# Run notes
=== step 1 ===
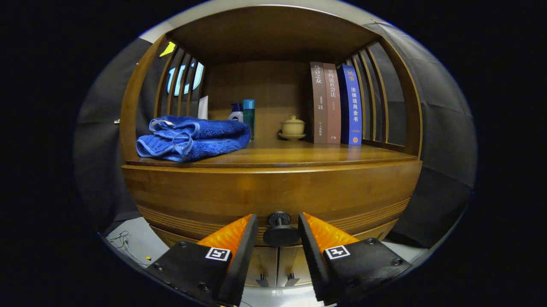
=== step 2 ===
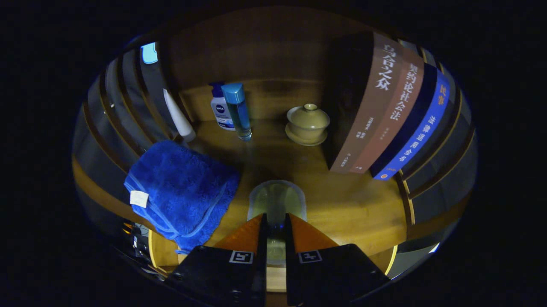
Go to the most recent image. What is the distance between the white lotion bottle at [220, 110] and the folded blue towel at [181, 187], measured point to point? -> Approximately 19.5 cm
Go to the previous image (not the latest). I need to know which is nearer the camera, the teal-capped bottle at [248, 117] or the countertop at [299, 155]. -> The countertop
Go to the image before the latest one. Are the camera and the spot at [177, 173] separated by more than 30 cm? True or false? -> False
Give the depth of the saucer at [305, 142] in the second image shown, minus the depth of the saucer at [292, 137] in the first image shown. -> -13.2 cm
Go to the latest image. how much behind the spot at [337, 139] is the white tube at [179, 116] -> Approximately 3.4 cm
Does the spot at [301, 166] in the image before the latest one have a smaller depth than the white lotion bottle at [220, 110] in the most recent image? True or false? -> True
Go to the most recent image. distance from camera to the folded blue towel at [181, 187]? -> Approximately 15.9 cm
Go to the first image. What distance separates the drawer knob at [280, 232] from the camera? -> Approximately 12.2 cm
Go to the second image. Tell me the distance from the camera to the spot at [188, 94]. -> Approximately 27.0 cm
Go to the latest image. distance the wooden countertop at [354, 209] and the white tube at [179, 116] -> Approximately 40.9 cm
